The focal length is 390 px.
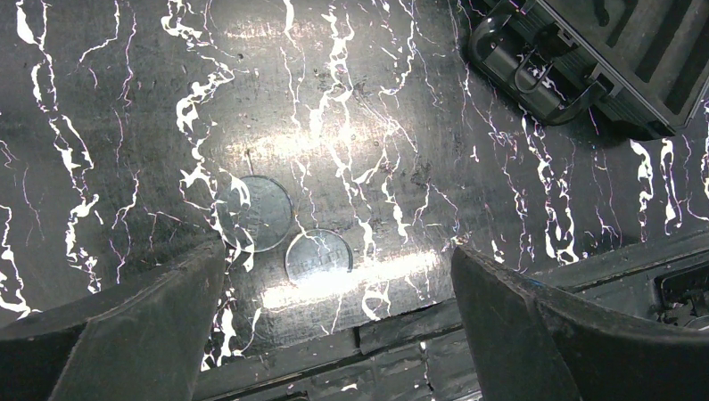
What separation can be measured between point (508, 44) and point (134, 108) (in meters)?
0.35

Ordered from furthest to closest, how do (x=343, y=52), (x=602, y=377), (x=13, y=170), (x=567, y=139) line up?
(x=567, y=139), (x=343, y=52), (x=13, y=170), (x=602, y=377)

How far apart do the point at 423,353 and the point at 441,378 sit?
31 mm

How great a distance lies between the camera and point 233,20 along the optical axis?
32.0 cm

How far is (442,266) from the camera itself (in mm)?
367

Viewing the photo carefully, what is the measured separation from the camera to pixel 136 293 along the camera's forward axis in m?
0.09

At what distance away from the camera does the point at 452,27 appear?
1.257 ft

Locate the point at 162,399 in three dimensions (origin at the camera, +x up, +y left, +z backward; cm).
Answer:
(-5.2, 5.0, -9.7)

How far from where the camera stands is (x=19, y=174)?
269mm

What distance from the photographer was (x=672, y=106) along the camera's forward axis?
410mm

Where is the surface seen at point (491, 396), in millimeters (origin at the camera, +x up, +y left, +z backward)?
(-57, -40, -111)

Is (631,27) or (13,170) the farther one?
(631,27)

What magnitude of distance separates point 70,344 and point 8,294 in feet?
0.94

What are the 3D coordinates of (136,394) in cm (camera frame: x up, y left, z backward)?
(-4.4, 4.9, -8.5)

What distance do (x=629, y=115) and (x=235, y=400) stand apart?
0.47 metres

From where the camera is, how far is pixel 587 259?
16.57 inches

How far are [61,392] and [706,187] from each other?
638 mm

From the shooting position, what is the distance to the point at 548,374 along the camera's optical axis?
81mm

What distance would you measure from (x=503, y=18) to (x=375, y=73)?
0.416ft

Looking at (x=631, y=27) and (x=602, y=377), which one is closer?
(x=602, y=377)

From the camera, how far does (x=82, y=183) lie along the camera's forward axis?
0.28 m

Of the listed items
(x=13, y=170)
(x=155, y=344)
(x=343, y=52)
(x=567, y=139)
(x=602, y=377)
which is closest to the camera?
(x=602, y=377)

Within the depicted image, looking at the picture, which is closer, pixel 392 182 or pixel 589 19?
pixel 392 182
